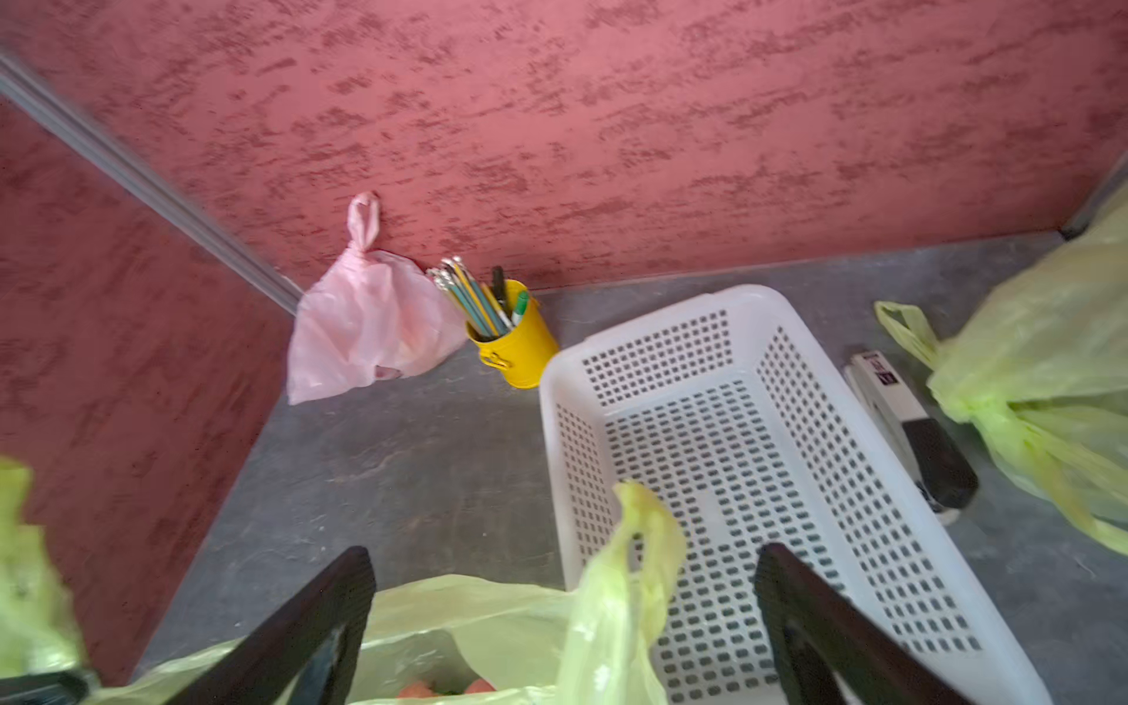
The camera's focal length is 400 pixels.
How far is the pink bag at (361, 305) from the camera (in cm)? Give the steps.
True size ≈ 21.9 cm
Opposite edges: (288, 358), (416, 266)
Apparent size = sqrt((416 - 288)^2 + (358 - 266)^2) = 158 px
Depth = focal length * true size / apparent size = 400 * 21.9 / 158 = 55.4 cm
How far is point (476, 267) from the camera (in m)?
0.666
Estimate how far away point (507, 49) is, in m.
0.391
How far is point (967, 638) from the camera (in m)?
0.248
